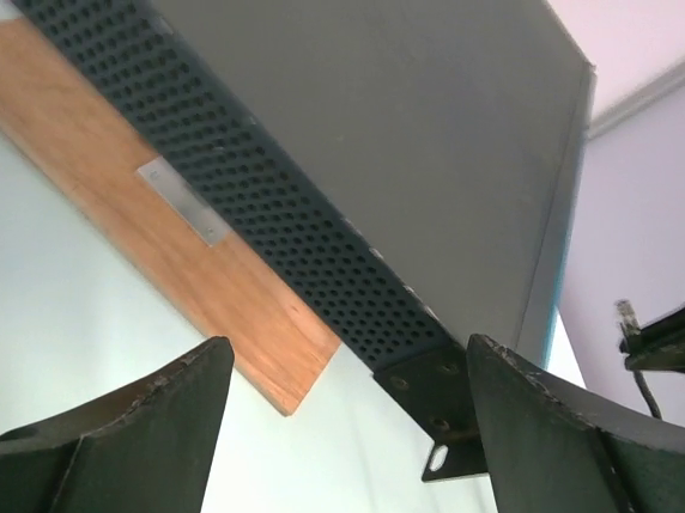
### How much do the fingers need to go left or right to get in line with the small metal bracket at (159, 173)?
185 mm to the left

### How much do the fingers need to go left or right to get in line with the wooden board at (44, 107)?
266 mm to the left

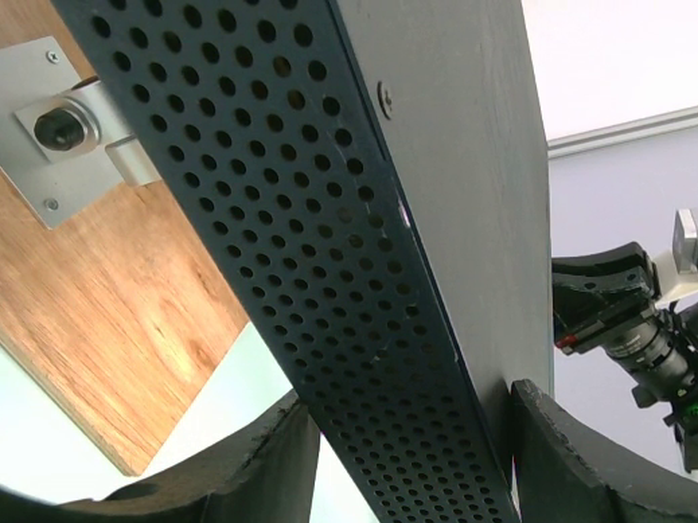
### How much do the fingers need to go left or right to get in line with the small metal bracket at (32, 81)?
248 mm to the left

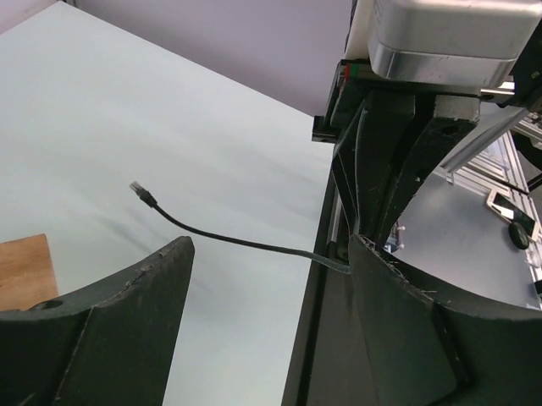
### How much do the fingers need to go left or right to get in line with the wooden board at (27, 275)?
313 mm to the left

